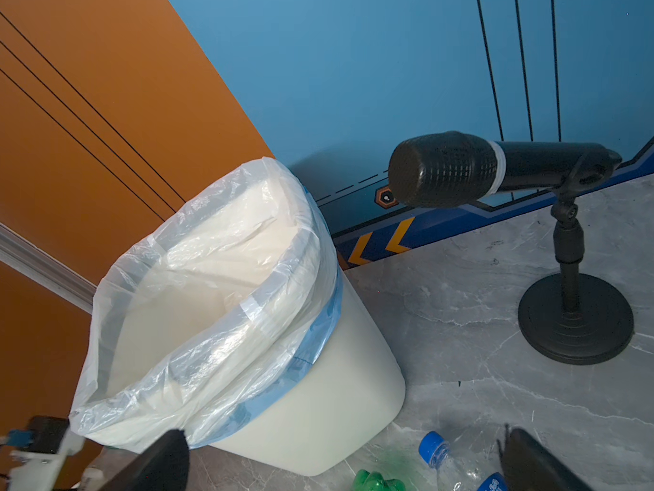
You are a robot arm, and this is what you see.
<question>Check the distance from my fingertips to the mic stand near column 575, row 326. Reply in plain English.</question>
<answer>The gap is 38.5 centimetres.</answer>
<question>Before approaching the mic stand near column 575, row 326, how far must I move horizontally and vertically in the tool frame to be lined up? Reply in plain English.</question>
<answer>You'd move 27.1 centimetres right and 14.1 centimetres down.</answer>
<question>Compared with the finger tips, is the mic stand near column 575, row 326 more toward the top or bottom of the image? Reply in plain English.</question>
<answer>The mic stand near column 575, row 326 is closer to the top edge than the finger tips.</answer>
